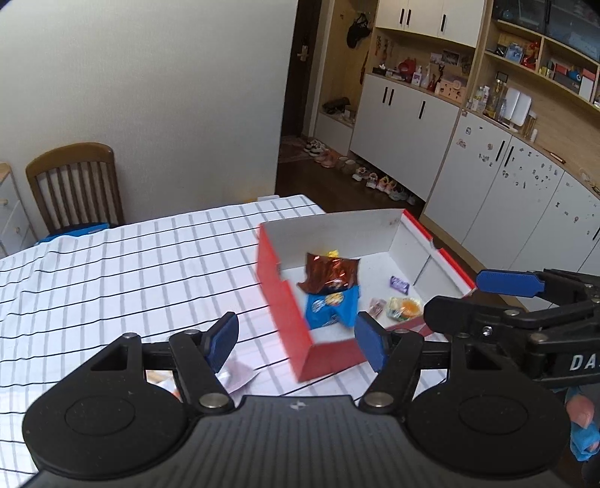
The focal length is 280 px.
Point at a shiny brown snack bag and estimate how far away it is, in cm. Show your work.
Location: (328, 275)
Endpoints: (306, 272), (357, 279)
Apparent size = sqrt((357 - 306)^2 + (279 - 272)^2) = 51 px
Physical size ≈ 8.0 cm
Depth = focal length * physical size / apparent size = 280 * 8.0 / 51 = 43.9 cm
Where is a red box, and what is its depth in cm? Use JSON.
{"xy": [388, 239], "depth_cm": 54.3}
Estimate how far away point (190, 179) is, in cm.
120.8
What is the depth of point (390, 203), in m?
2.280
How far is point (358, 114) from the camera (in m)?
2.330
